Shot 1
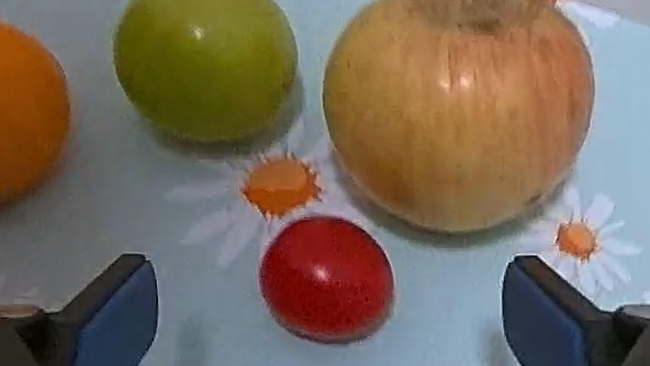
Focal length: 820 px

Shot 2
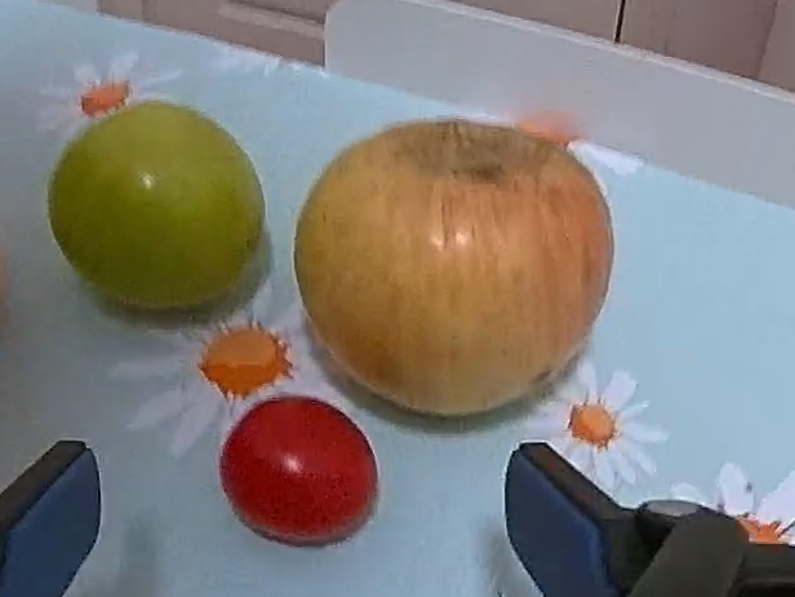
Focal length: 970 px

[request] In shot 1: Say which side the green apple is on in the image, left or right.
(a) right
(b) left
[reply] (b) left
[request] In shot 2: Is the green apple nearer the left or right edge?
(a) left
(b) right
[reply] (a) left
